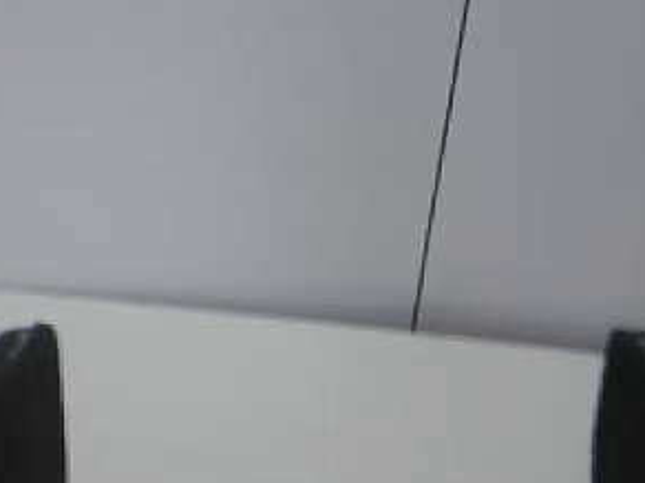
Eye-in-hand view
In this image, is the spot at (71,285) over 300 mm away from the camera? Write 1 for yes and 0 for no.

1

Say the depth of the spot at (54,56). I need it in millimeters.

Roughly 631 mm.

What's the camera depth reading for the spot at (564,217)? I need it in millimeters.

675 mm from the camera.

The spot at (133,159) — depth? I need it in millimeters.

It's about 664 mm away.

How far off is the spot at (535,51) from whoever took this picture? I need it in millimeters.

I'd say 622 mm.

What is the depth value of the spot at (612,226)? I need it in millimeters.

About 676 mm.

